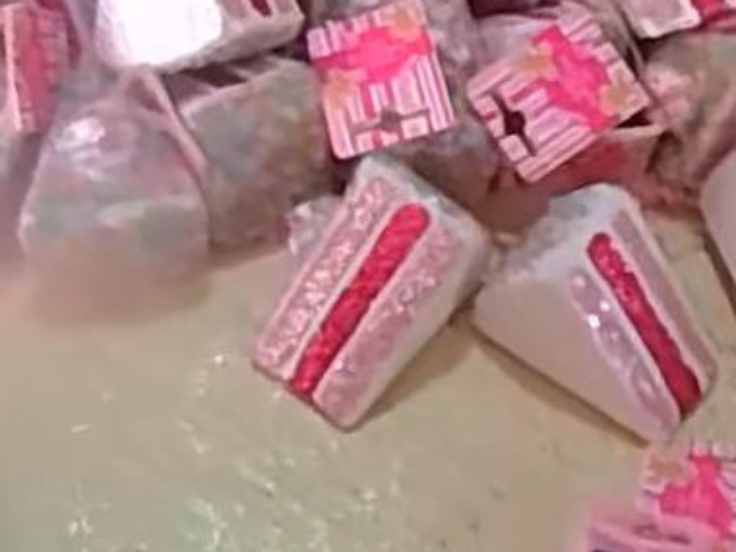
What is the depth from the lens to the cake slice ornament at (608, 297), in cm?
52.8
